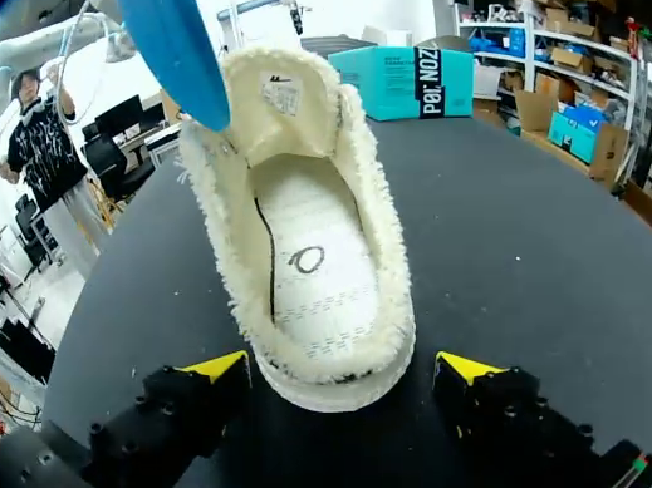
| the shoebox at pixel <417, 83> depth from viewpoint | 39.4 cm |
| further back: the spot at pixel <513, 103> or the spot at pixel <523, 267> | the spot at pixel <513, 103> |
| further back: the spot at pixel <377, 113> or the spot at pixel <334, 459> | the spot at pixel <377, 113> |
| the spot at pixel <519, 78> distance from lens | 181.0 cm |
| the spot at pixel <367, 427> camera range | 9.2 cm |
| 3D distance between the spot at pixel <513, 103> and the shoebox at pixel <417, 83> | 267.4 cm |
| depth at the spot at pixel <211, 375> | 7.5 cm |
